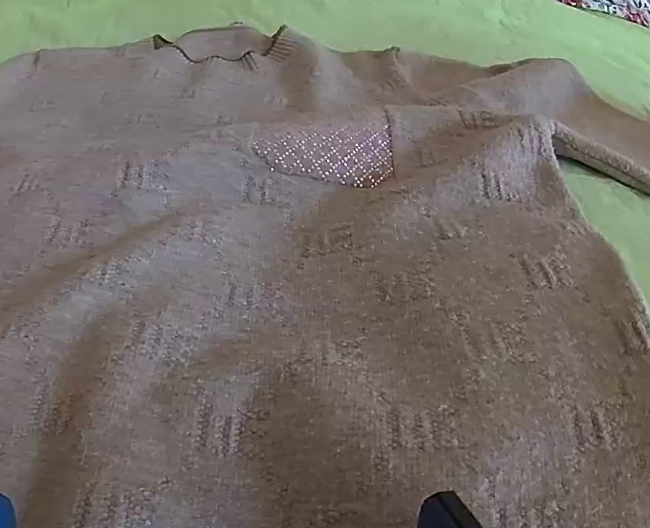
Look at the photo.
(1) What's the depth to the surface at 412,434 in inches? Leave out the unit.
Solution: 5.9
(2) The surface at 483,100 from the surface at 412,434, distance in inches? Leave out the unit.
Solution: 9.9
(3) From where this photo was taken, how far away is the surface at 483,100 in inches? Leave out the unit.
Solution: 12.5
(4) Straight-line distance, the surface at 487,525 to the surface at 596,459 in inches? Leave out the unit.
Solution: 1.8
(5) Need depth of the surface at 487,525 from the camera. In inches, please. Leave out the unit.
Solution: 4.7
